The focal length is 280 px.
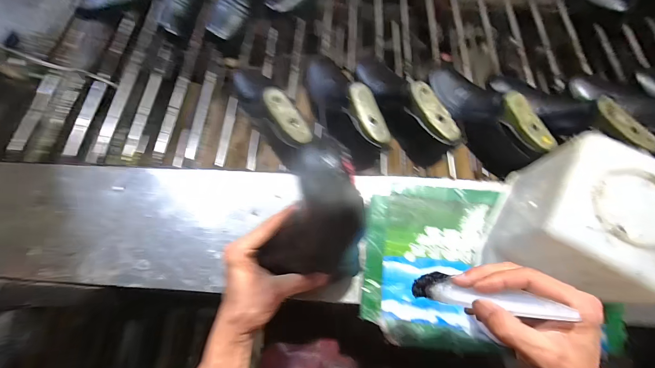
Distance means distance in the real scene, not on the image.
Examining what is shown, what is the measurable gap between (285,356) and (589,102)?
667 millimetres

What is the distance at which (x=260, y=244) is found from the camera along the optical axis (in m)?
0.329

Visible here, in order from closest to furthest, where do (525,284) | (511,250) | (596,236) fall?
(525,284) → (596,236) → (511,250)

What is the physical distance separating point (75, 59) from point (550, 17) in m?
1.294

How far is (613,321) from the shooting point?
0.396 meters

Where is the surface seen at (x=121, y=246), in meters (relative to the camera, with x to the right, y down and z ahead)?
(-0.354, 0.108, 0.486)

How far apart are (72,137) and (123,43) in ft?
0.989

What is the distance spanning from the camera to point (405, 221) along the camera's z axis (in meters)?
0.464

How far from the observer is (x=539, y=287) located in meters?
0.254

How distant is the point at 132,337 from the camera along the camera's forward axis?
551 mm

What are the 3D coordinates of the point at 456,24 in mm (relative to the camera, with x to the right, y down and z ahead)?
(335, -415, 735)

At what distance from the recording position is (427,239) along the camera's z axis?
451 mm

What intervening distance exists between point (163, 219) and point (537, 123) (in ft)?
2.193

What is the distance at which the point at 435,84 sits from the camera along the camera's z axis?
574 millimetres

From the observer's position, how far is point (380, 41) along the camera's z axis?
718 mm

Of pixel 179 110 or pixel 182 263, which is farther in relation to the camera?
pixel 179 110

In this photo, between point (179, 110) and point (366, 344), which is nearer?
point (366, 344)

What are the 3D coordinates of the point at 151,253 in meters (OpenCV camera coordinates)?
(-0.302, 0.118, 0.484)

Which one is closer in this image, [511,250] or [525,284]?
[525,284]

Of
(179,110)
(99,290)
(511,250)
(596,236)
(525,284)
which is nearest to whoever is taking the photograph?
(525,284)

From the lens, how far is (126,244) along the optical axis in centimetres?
48.9

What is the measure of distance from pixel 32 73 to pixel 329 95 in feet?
2.331

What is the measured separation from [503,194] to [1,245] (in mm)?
940
